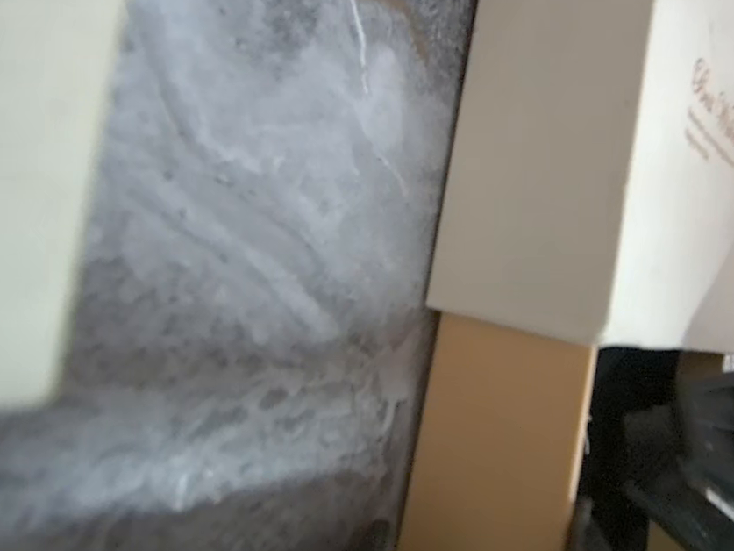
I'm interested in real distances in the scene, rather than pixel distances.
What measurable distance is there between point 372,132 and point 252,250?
2.6 cm

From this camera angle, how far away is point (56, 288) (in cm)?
6.8

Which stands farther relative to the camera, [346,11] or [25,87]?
[346,11]

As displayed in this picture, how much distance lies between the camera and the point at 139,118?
0.070m

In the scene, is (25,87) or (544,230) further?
(544,230)

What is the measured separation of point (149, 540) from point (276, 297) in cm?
3.0

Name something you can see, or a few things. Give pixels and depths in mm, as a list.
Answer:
- cream jewelry box (599,75): 85 mm

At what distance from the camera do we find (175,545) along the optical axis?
0.265 feet

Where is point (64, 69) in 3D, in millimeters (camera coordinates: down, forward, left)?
(-20, 65, 30)

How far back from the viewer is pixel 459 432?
10.0 centimetres

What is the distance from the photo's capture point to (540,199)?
0.091 metres

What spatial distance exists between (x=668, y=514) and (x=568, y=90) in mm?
87

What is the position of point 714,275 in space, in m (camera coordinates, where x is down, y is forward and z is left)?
(0.000, 0.117, -0.075)

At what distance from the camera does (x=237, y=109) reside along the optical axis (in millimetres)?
78

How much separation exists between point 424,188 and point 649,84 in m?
0.041

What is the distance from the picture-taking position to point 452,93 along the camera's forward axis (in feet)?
0.349

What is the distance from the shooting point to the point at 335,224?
0.300ft
